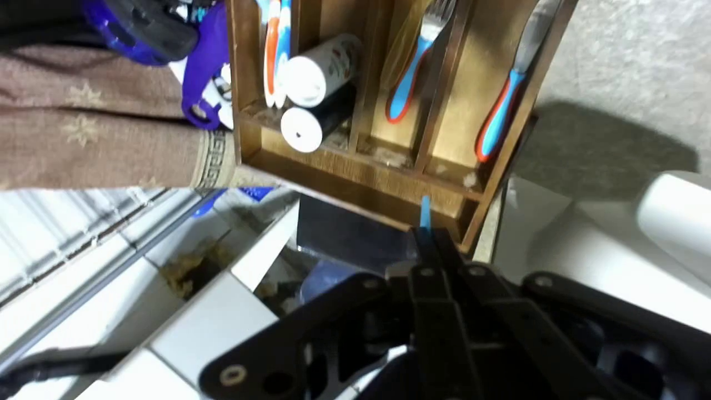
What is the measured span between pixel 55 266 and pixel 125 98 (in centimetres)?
43.8

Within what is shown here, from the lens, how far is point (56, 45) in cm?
84.6

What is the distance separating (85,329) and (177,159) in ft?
1.711

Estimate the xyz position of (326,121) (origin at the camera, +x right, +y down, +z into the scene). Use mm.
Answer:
(-28, -71, 356)

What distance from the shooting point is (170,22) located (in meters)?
0.736

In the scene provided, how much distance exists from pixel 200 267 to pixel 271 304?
12.57 inches

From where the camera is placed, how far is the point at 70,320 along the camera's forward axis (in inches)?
40.93

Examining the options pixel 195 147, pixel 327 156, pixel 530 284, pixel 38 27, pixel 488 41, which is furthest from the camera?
pixel 195 147

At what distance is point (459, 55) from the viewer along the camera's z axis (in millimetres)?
327

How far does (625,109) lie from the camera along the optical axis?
0.929 m

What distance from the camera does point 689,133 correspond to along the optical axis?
2.988ft

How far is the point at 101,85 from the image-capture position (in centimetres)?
89.0

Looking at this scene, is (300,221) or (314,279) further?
(314,279)

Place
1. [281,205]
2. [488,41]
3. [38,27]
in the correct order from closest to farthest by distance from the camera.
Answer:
[488,41] → [38,27] → [281,205]

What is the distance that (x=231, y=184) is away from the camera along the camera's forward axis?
1055 millimetres

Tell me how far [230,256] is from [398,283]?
55.58 inches

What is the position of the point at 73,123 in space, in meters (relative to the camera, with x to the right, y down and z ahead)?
(-0.584, -0.163, 0.835)

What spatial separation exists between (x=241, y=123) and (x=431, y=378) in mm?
399

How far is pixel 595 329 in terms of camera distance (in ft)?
0.354

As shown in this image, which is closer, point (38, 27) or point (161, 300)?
point (38, 27)

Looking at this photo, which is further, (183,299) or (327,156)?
(183,299)

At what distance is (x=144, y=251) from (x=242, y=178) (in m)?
0.402

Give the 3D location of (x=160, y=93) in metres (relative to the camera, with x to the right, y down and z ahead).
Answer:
(-0.474, -0.261, 0.976)
